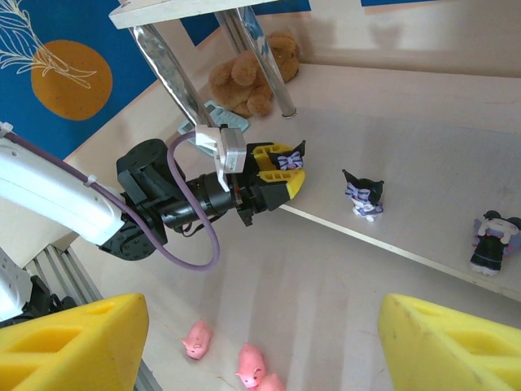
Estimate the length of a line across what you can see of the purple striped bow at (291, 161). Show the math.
Physical span ≈ 3.0 cm
Opposite edges: (279, 164), (301, 159)
Span in the image = √((301 - 279)² + (164 - 159)²) = 23 px
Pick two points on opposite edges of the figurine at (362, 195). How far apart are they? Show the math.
Physical span ≈ 3.7 cm
Opposite edges: (347, 195), (381, 196)
Span in the image = √((381 - 347)² + (196 - 195)²) = 34 px
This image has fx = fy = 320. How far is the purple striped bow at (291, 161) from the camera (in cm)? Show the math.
Depth = focal length · physical span / span in the image = 320 · 3.0 / 23 = 41.7 cm
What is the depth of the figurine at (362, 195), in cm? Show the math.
Depth = focal length · physical span / span in the image = 320 · 3.7 / 34 = 34.8 cm
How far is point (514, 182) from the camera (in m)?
0.345
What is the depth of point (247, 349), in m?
0.389
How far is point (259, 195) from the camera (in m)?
0.416
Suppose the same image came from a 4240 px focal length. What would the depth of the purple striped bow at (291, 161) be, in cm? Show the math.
Depth = focal length · physical span / span in the image = 4240 · 3.0 / 23 = 553.0 cm
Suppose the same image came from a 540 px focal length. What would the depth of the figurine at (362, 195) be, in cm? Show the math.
Depth = focal length · physical span / span in the image = 540 · 3.7 / 34 = 58.8 cm
